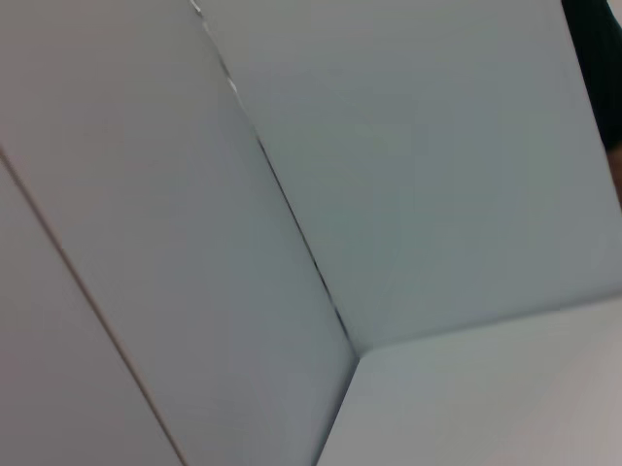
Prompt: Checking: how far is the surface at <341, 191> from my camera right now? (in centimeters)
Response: 82.1

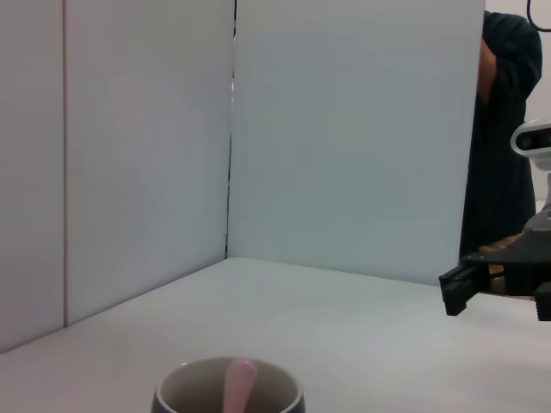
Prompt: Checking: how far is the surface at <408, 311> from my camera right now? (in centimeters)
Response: 70.5

